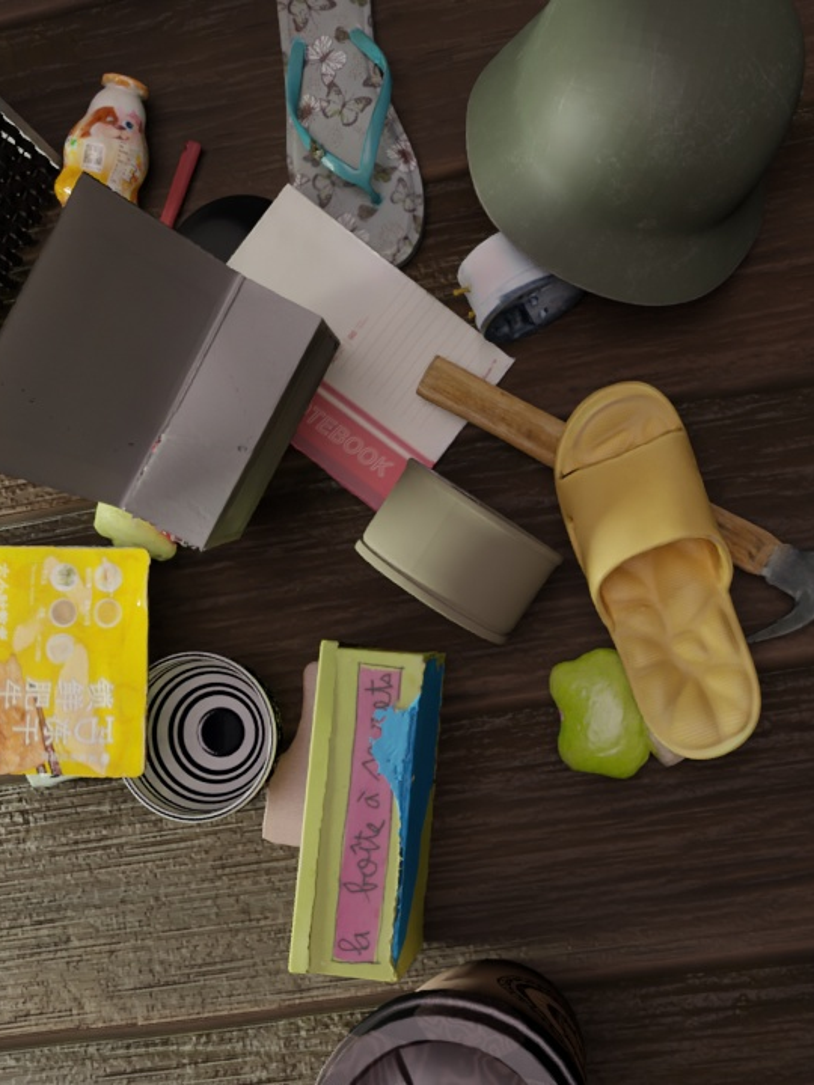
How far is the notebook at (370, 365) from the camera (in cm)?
101.2
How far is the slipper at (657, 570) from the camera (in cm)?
92.3
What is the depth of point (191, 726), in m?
0.973
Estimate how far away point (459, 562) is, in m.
0.921
